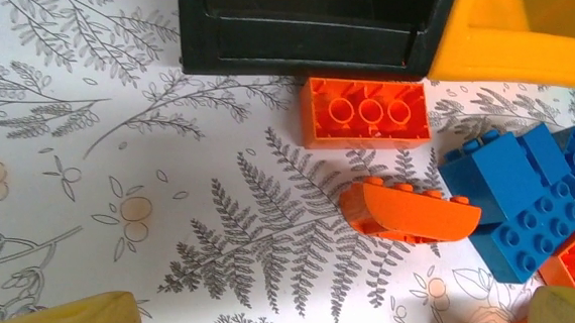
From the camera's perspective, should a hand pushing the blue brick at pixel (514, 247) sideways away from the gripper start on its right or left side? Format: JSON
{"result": "left"}
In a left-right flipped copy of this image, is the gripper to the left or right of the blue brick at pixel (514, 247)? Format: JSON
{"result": "right"}
